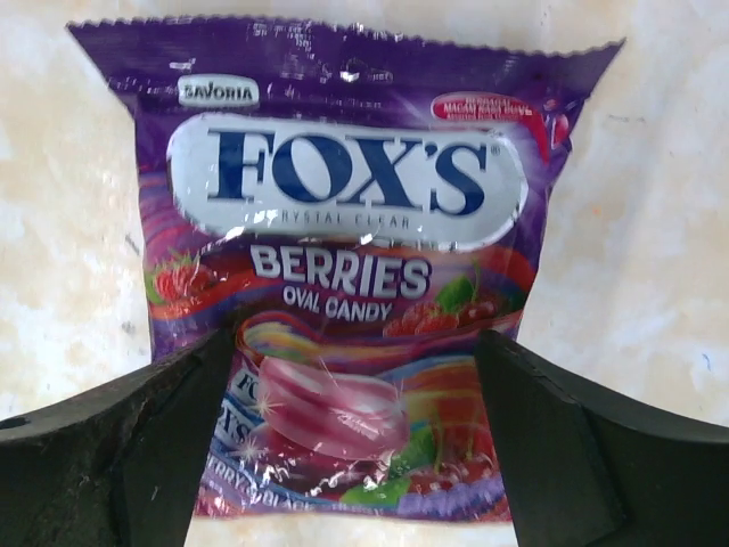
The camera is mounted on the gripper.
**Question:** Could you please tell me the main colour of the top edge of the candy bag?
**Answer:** Dark purple

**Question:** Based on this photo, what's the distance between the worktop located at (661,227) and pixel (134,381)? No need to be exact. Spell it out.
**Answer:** one hundred sixty-seven millimetres

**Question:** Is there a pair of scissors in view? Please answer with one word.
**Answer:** No

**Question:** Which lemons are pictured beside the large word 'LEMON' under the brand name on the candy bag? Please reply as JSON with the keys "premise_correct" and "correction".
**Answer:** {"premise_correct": false, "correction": "The large word under the brand name is 'BERRIES', and red berries are pictured beside it."}

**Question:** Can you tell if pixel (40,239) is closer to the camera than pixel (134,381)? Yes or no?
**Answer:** no

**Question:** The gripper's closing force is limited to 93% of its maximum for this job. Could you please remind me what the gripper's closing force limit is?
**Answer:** 93% of maximum

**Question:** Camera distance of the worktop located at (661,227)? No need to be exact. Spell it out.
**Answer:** one hundred fifty-two millimetres

